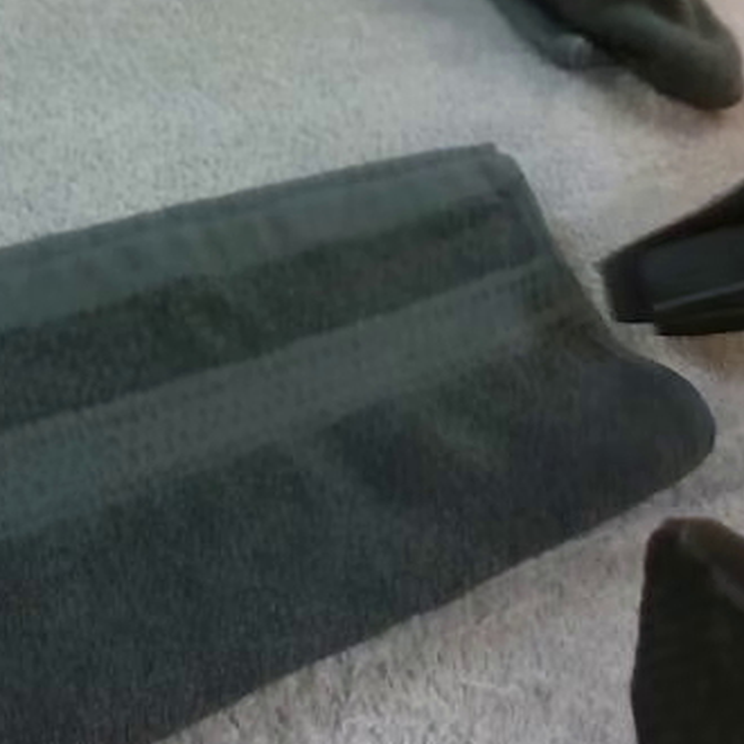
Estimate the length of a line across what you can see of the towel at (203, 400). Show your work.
Actual size ≈ 13.8 cm
Edges: (122, 221), (319, 656)
Size in pixels = √((319 − 122)² + (656 − 221)²) = 478 px
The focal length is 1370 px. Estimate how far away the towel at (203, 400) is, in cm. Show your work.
Distance from the camera = focal length × actual size ÷ size in pixels = 1370 × 13.8 ÷ 478 = 39.6 cm
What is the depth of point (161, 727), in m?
0.337
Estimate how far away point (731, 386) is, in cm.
47.6
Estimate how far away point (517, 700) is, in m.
0.379
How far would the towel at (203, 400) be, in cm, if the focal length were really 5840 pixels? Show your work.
Distance from the camera = focal length × actual size ÷ size in pixels = 5840 × 13.8 ÷ 478 = 168.6 cm
